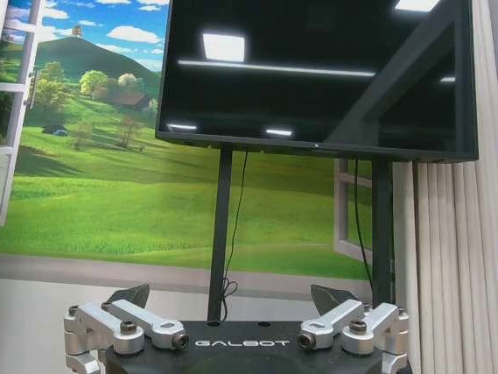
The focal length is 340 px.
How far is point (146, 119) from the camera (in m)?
1.275
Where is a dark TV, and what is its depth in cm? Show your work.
Pixel: (368, 79)
Endpoints: (162, 81), (473, 81)
Apparent size = 473 - 162 = 311 px
Actual size: about 94.9 cm
Depth = focal length * actual size / apparent size = 340 * 94.9 / 311 = 103.7 cm
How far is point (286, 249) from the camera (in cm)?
120.4
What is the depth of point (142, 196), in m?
1.224
